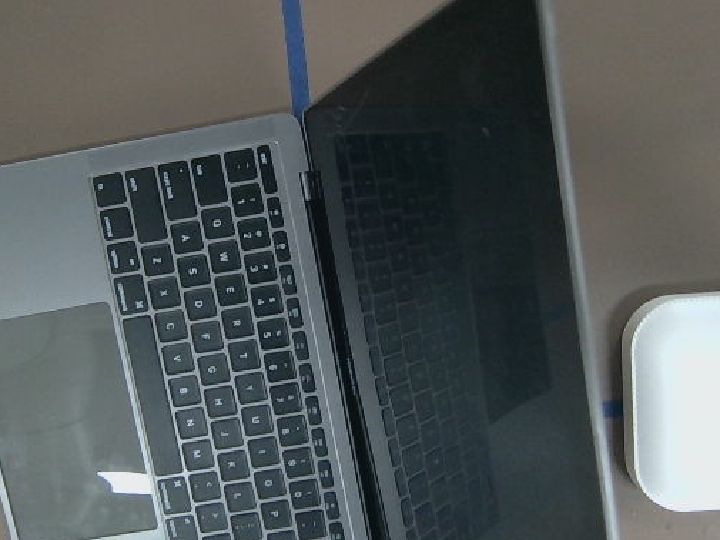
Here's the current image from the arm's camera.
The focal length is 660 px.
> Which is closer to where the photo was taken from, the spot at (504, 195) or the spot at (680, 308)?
spot at (504, 195)
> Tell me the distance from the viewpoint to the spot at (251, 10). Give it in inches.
14
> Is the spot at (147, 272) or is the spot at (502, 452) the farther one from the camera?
spot at (147, 272)
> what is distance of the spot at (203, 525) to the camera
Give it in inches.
15
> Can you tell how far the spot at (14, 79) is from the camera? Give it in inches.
15
